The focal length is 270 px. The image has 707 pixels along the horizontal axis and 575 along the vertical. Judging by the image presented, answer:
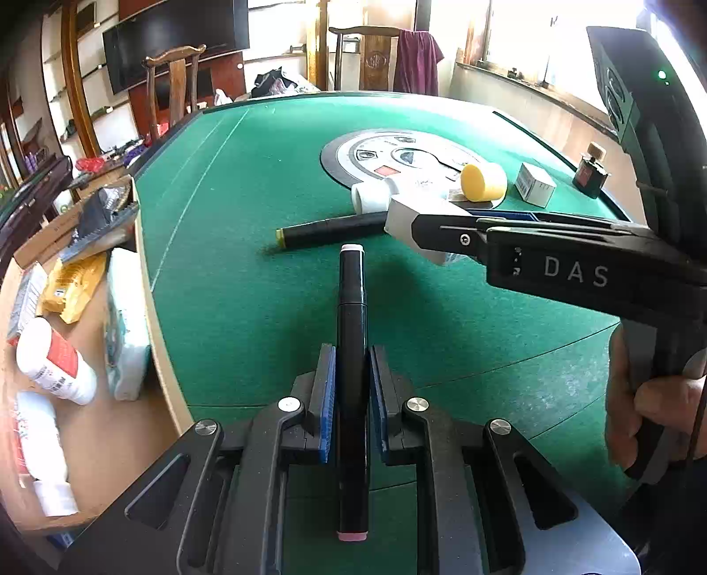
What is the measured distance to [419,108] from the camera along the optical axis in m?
0.463

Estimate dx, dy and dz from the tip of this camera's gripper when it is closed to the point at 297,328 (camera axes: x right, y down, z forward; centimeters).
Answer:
(-2.8, -1.3, 1.5)

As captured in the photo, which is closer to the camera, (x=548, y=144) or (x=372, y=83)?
(x=548, y=144)

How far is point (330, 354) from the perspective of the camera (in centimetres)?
10.9

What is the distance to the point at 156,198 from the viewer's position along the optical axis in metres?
0.237

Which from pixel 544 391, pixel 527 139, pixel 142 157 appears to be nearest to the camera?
pixel 544 391

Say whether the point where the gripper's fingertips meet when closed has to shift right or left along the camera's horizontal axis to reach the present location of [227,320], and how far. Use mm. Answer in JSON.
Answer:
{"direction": "left", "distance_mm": 71}

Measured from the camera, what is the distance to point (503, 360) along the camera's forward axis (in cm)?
13.5

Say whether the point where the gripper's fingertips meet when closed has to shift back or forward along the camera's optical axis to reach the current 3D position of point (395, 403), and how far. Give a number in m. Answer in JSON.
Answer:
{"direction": "back", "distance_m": 0.049}

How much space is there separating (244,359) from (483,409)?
0.127 metres

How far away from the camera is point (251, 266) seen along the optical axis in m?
0.174

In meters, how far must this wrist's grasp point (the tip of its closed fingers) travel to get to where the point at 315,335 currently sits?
0.024

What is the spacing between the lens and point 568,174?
335 millimetres

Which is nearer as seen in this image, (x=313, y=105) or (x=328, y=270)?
(x=328, y=270)

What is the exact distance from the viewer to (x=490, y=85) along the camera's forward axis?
1273mm

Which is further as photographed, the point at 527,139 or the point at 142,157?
the point at 527,139

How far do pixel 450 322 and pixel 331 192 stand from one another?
152 millimetres

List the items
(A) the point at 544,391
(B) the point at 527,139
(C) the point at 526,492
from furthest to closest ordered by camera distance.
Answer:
(B) the point at 527,139 → (A) the point at 544,391 → (C) the point at 526,492

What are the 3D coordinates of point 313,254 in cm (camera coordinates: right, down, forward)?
(-2.4, -2.3, 18.1)

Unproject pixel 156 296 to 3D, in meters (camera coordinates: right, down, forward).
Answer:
(-0.135, 0.005, 0.155)

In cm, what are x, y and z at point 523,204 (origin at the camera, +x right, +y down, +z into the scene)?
(18.9, -9.2, 24.3)

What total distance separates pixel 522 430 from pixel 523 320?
7.2cm

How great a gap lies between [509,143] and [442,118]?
0.136 metres

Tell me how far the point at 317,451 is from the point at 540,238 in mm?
97

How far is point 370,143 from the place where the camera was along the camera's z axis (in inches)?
12.10

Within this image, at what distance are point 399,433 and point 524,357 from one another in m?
0.109

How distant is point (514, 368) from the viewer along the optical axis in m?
0.131
